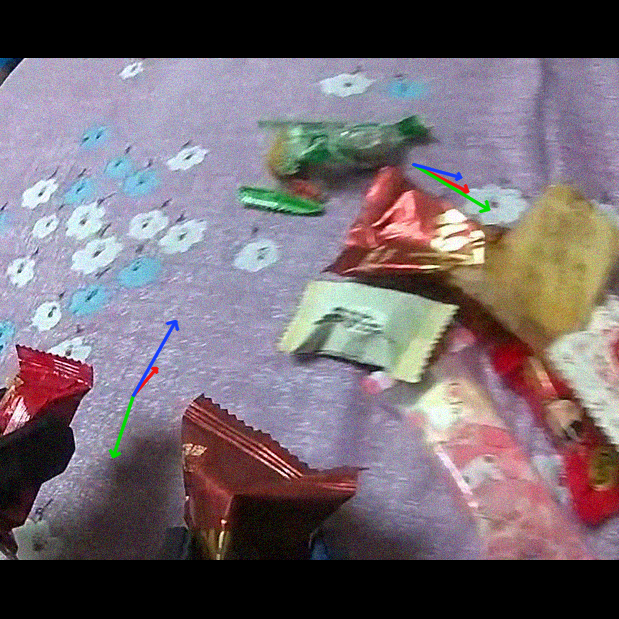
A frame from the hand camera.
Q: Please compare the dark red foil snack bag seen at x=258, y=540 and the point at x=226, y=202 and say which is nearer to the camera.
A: the dark red foil snack bag seen at x=258, y=540
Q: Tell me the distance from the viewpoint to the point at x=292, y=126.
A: about 0.220 m
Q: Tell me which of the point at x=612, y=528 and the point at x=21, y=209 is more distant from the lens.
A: the point at x=21, y=209
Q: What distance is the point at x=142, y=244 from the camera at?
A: about 0.231 m
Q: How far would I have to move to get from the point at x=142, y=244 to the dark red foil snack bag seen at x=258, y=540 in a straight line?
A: about 0.166 m
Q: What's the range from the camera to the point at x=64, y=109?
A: about 0.317 m
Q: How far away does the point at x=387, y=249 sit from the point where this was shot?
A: about 0.182 m
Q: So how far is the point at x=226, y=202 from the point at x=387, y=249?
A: about 0.089 m
